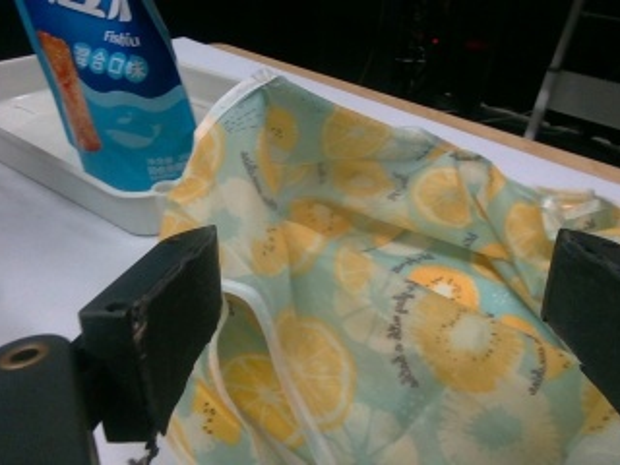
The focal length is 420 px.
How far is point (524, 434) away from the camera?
0.154m

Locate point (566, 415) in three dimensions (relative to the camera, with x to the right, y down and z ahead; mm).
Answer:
(101, 72, 158)

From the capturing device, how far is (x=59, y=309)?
245mm

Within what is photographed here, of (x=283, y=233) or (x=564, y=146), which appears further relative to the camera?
(x=564, y=146)

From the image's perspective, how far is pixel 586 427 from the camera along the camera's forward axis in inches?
6.12

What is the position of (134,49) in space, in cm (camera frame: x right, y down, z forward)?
(-10.4, -11.0, 25.9)

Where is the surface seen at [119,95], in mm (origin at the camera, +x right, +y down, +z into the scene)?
(-120, -86, 274)

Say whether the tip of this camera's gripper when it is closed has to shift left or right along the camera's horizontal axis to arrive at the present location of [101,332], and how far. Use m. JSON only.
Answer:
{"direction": "left", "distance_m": 0.043}

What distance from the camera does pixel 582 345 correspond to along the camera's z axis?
8.2 cm

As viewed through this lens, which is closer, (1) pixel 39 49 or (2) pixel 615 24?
(1) pixel 39 49

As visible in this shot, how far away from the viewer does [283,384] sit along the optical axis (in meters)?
0.164

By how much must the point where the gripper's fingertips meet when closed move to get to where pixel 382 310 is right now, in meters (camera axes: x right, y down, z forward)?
(0.014, 0.026, 0.063)

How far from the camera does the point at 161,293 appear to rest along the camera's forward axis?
0.062 m

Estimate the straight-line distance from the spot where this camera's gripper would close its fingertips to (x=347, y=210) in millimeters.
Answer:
183

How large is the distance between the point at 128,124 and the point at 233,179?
14.4 centimetres

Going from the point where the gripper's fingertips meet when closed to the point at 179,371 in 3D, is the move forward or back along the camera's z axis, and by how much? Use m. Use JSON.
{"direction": "back", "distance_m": 0.039}

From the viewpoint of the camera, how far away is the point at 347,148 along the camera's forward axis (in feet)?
0.869

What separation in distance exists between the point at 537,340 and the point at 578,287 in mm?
107

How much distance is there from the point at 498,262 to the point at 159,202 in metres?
0.222

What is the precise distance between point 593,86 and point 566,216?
5.130 ft

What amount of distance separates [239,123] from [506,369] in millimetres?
157

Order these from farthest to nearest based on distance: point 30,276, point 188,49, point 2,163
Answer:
point 188,49
point 2,163
point 30,276

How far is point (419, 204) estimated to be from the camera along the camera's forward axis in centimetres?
28.5

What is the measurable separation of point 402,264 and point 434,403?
0.128m

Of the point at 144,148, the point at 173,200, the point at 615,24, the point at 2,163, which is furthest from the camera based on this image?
the point at 615,24

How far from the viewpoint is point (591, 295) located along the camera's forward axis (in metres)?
0.078

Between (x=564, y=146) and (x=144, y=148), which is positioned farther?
(x=564, y=146)
